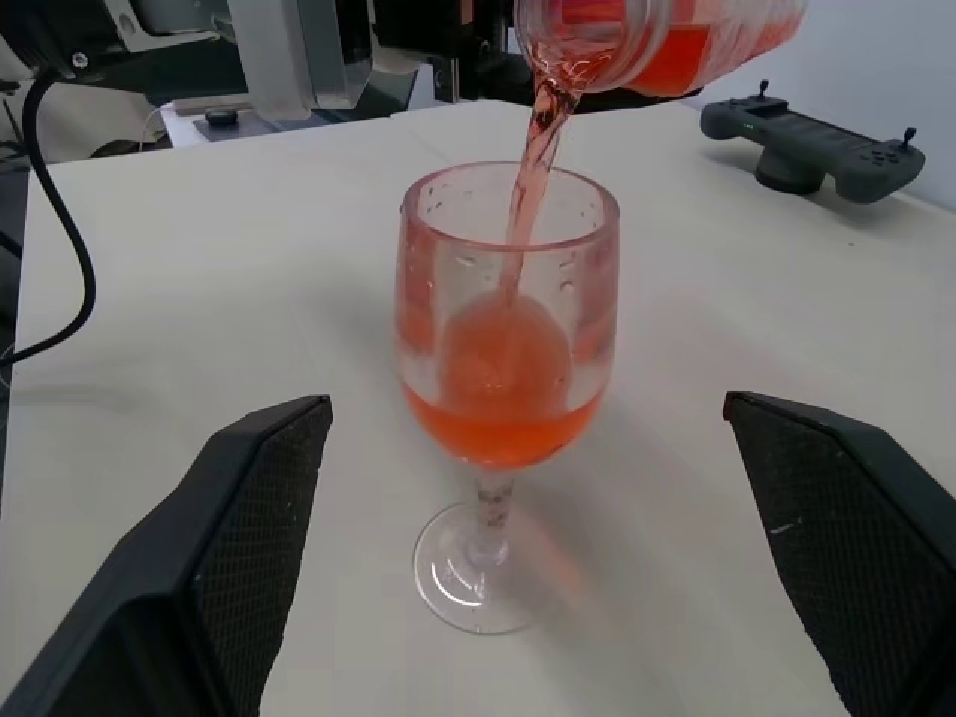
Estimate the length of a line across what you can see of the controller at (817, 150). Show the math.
True size ≈ 21.1 cm
Opposite edges: (702, 113), (912, 181)
Apparent size = √((912 - 702)² + (181 - 113)²) = 221 px
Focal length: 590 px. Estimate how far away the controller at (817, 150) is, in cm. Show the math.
Depth = focal length · true size / apparent size = 590 · 21.1 / 221 = 56.3 cm
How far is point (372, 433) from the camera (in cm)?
32.1
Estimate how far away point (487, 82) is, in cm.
19.5
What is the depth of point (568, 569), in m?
0.261
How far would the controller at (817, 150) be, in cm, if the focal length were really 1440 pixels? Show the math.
Depth = focal length · true size / apparent size = 1440 · 21.1 / 221 = 137.5 cm
